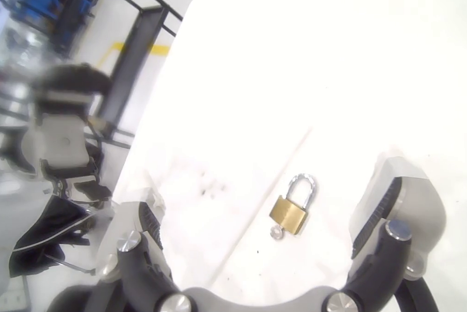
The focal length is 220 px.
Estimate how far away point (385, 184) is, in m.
0.086
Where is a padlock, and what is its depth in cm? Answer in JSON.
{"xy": [290, 216], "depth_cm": 29.0}
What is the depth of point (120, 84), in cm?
122.2
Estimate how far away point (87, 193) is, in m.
0.227
